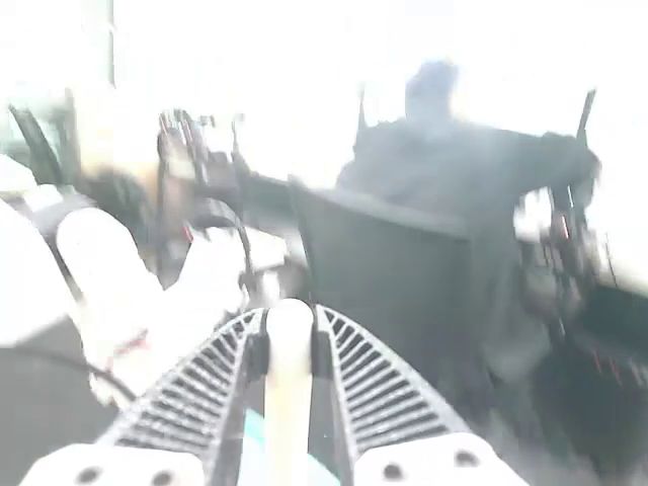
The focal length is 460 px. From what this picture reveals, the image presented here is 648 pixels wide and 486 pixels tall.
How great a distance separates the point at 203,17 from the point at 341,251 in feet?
9.144

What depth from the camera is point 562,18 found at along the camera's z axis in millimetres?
1927

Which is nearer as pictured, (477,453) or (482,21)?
(477,453)

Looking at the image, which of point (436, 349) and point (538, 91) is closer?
point (436, 349)

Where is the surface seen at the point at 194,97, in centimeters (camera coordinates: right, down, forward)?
(-85.9, -96.6, 320.7)

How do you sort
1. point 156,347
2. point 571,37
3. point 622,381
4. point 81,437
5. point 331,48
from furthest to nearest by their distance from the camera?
point 331,48
point 571,37
point 622,381
point 81,437
point 156,347

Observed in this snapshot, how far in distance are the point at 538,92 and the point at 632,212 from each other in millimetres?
884

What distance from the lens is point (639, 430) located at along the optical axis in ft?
4.149

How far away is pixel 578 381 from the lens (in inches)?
52.37

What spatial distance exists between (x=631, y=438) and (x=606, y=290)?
421 mm

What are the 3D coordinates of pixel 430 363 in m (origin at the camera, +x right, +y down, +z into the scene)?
(0.199, 0.225, 0.814)

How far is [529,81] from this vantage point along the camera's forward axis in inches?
79.91

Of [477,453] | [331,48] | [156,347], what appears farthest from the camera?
[331,48]

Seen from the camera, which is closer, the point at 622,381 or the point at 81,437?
the point at 81,437

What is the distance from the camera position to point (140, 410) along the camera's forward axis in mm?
86

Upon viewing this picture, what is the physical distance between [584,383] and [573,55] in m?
1.348

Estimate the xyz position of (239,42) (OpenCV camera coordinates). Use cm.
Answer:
(-51.6, -127.3, 301.8)

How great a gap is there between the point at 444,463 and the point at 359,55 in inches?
110.25

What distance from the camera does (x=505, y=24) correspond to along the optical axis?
211.6cm

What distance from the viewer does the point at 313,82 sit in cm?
279.1

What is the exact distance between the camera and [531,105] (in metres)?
2.031

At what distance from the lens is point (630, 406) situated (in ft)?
4.171

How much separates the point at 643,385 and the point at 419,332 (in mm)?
876
